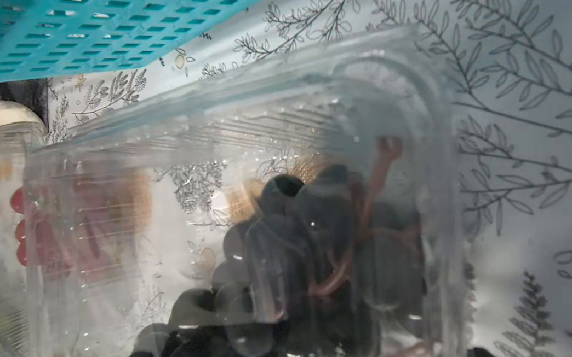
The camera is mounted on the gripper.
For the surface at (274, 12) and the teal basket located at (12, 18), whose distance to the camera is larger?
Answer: The surface at (274, 12).
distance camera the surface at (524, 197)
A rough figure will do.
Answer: The depth is 0.10 m.
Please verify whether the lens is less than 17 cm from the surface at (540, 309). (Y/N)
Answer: Y
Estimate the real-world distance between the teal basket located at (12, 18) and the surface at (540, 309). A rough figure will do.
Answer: Looks like 0.18 m.
